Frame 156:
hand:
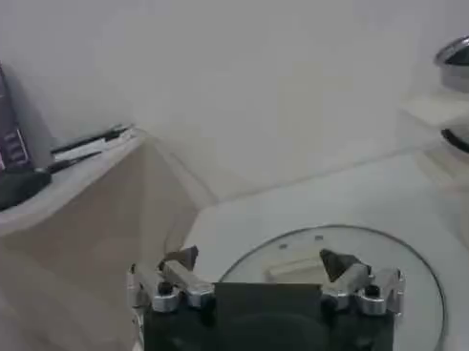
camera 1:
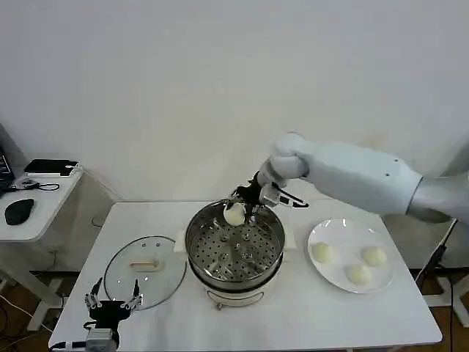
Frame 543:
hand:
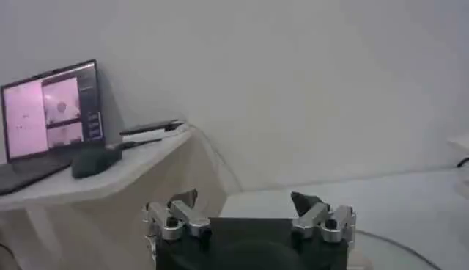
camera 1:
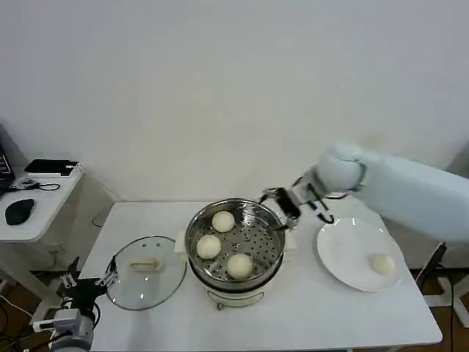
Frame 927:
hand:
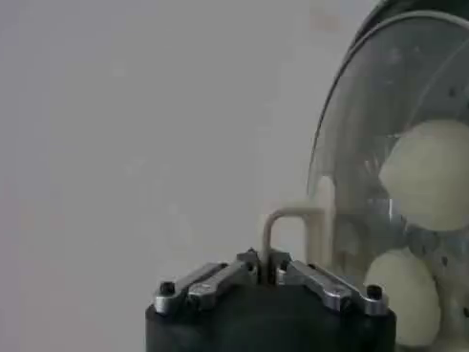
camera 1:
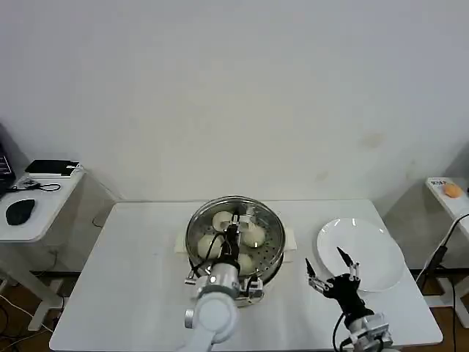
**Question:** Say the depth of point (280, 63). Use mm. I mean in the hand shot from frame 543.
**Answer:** 588

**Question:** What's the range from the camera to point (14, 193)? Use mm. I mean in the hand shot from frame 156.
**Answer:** 463

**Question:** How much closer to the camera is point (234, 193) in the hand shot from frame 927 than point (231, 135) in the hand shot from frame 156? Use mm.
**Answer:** 151

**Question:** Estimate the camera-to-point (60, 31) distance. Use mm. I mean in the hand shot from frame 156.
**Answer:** 665

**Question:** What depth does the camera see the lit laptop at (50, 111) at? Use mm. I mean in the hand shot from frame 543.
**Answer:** 729

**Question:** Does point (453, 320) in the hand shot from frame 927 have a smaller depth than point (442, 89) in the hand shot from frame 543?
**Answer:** yes

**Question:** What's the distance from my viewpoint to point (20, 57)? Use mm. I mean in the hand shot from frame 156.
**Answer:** 705

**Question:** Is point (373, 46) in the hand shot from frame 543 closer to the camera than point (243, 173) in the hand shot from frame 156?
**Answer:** yes

